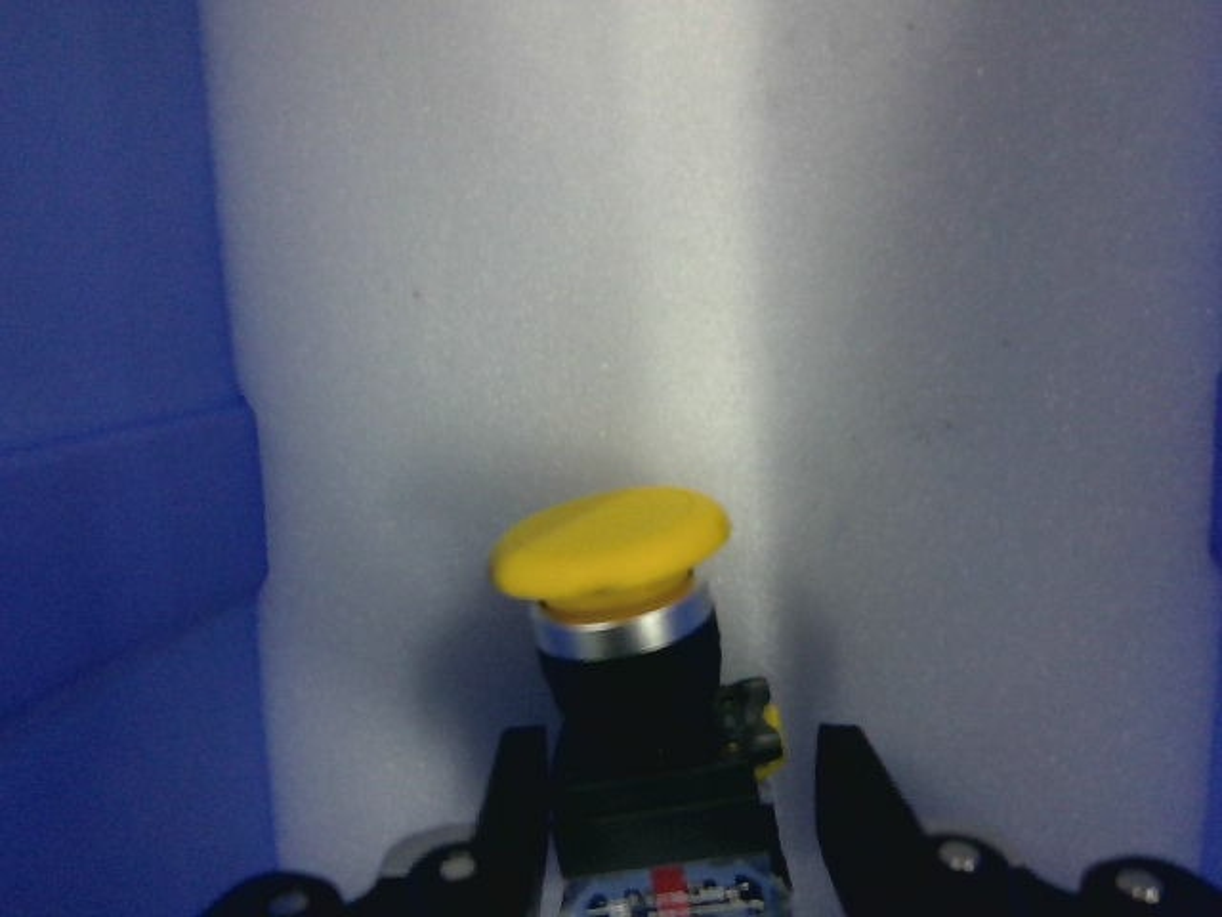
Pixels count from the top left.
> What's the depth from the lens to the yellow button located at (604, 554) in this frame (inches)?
5.3
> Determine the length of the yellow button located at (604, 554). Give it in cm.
3.8
